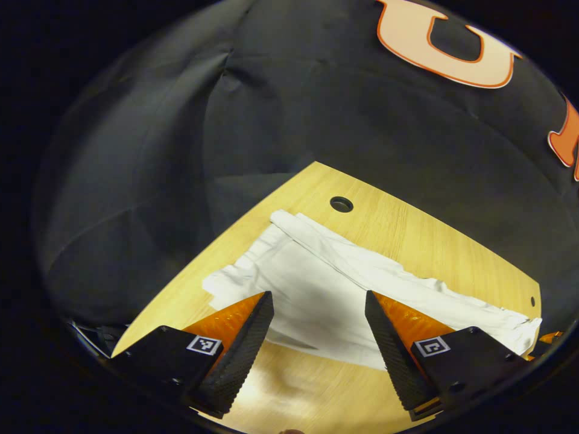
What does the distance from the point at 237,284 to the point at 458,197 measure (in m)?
0.513

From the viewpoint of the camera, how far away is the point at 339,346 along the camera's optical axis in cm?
20.2

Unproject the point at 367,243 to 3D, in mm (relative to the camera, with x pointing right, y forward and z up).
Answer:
(151, 352, -60)

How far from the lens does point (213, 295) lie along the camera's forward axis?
242 mm

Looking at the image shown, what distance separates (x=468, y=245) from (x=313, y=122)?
57.5 cm

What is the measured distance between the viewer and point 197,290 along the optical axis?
0.246 metres

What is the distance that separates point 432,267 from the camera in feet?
1.046

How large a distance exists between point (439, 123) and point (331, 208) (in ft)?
1.058

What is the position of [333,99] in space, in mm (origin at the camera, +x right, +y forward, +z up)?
(86, 348, 298)

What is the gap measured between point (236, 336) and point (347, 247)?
0.907ft

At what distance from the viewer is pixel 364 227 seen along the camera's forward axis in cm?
38.2

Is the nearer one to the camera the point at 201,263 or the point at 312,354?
the point at 312,354

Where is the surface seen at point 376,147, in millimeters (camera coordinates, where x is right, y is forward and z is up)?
(193, 385, 185)

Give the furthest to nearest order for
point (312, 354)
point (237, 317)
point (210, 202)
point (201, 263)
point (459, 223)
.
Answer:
point (210, 202)
point (459, 223)
point (201, 263)
point (312, 354)
point (237, 317)

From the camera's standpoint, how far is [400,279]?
276 millimetres

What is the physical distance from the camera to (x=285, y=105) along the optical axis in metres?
0.383

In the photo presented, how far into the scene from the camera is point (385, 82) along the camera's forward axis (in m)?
0.259

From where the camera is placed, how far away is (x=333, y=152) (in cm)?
45.6

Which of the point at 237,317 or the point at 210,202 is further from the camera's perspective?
the point at 210,202

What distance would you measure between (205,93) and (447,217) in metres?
0.703

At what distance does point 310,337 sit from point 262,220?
0.243 meters

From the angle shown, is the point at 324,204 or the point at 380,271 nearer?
the point at 380,271

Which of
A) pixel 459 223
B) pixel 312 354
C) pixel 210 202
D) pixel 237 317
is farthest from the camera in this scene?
pixel 210 202
